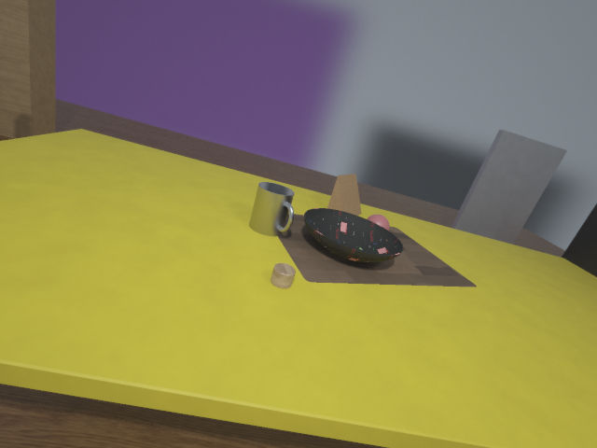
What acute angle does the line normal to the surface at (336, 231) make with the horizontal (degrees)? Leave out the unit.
60
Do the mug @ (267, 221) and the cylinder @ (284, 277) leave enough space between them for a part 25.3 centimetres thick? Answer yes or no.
No
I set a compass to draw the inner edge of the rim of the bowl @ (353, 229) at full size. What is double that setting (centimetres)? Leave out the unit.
22.4
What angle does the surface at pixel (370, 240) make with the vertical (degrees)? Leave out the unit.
56
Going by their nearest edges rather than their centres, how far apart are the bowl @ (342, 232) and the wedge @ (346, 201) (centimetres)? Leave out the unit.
12.0
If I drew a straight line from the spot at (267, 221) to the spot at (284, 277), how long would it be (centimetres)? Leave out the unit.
19.5
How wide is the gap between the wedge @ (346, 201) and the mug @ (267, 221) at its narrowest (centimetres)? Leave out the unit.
25.1
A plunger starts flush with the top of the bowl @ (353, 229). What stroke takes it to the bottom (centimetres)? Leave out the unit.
5.5
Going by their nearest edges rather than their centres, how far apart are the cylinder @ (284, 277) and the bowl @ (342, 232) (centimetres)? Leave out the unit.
11.2
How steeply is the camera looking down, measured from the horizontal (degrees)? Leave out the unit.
20
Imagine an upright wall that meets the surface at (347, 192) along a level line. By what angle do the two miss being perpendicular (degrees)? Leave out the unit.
61
